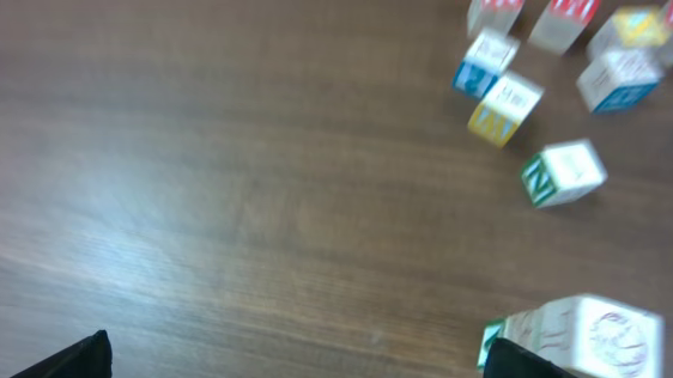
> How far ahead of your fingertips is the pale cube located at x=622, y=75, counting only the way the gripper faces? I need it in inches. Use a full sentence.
Looking down the gripper's axis, the fingertips are behind the pale cube located at x=622, y=75 by 8.6in.
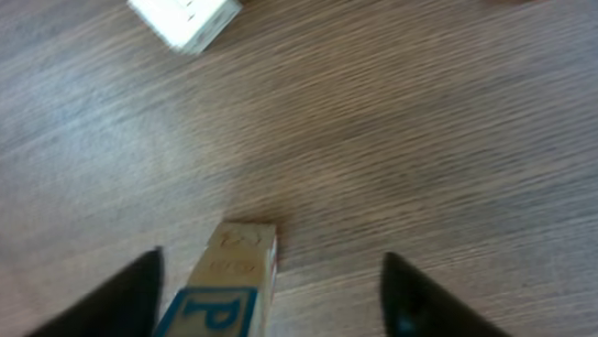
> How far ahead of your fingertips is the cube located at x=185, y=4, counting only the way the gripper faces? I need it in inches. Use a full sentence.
Looking down the gripper's axis, the fingertips are behind the cube located at x=185, y=4 by 3.1in.
